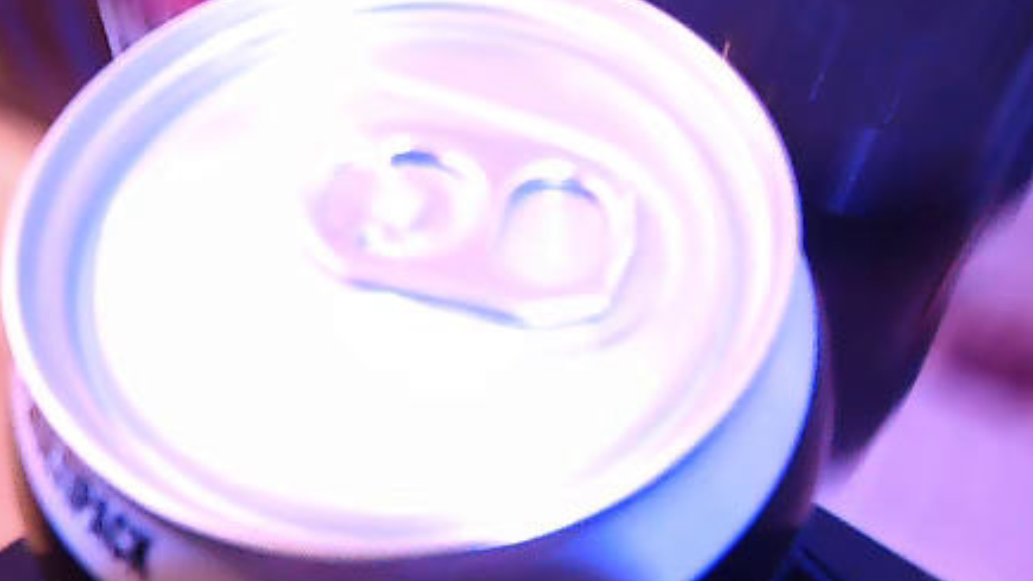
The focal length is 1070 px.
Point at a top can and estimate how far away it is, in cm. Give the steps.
Position in the image: (401, 257)
Opposite edges: (4, 285), (798, 226)
Apparent span = sqrt((798 - 4)^2 + (285 - 226)^2) = 796 px
True span: about 6.0 cm
Distance from the camera = focal length * true span / apparent span = 1070 * 6.0 / 796 = 8.1 cm
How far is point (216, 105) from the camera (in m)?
0.10
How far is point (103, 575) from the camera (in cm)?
7.7
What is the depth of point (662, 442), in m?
0.07
